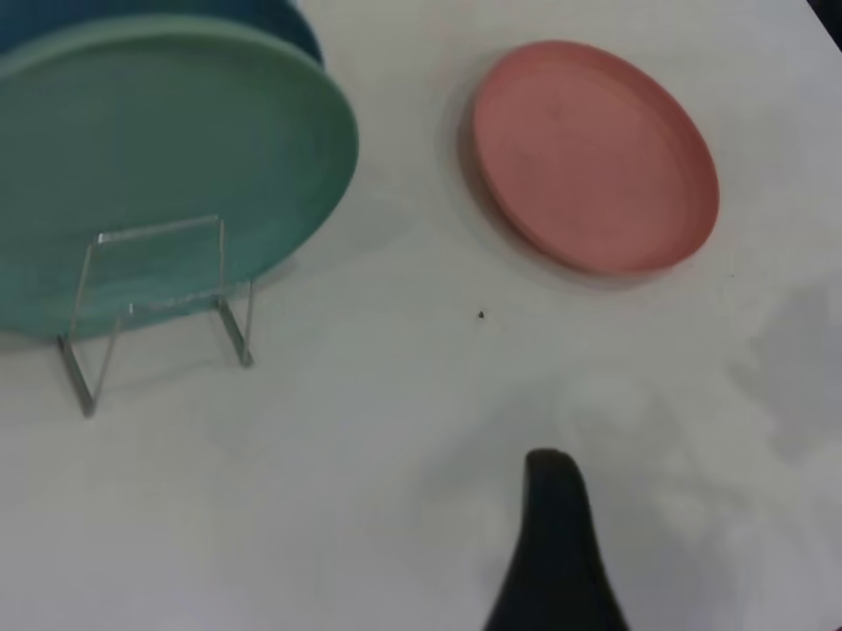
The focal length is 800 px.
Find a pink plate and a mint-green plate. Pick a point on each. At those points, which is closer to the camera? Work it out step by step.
Pink plate: at (597, 164), depth ~ 60.6 cm
Mint-green plate: at (159, 118), depth ~ 33.3 cm
Compare the depths: 33.3 < 60.6
Closer to the camera: mint-green plate
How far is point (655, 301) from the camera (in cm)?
57.7
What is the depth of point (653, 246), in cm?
59.1
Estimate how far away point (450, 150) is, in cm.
56.8
